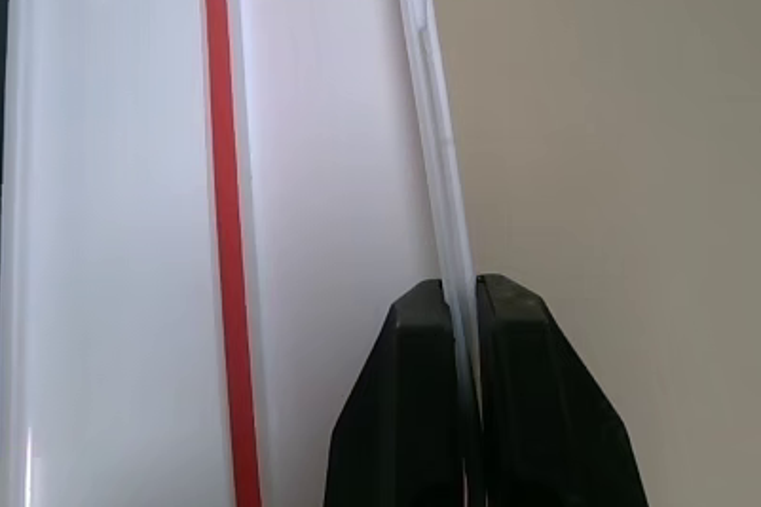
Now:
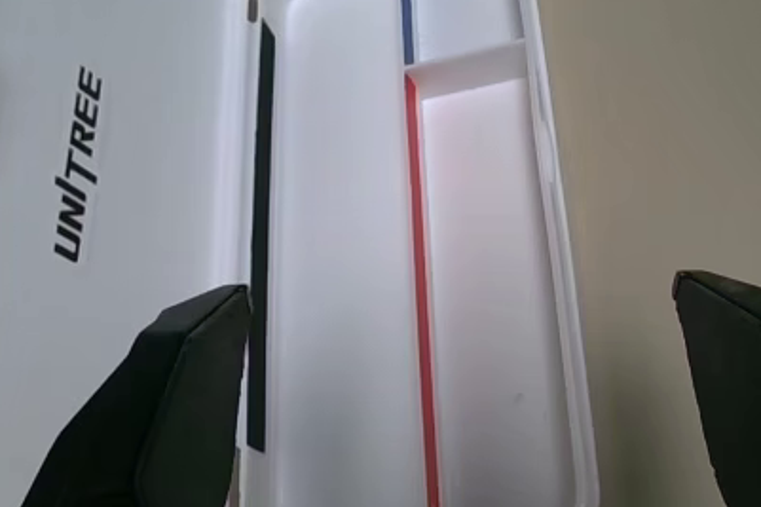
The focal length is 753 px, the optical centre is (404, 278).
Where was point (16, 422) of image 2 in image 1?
out of view
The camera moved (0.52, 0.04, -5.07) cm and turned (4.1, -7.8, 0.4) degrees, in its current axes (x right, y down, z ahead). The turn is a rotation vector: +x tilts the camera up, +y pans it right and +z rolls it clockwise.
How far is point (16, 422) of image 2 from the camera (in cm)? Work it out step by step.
Match in image 1: out of view, so can't triangulate
Estimated depth ≈ 15.8 cm
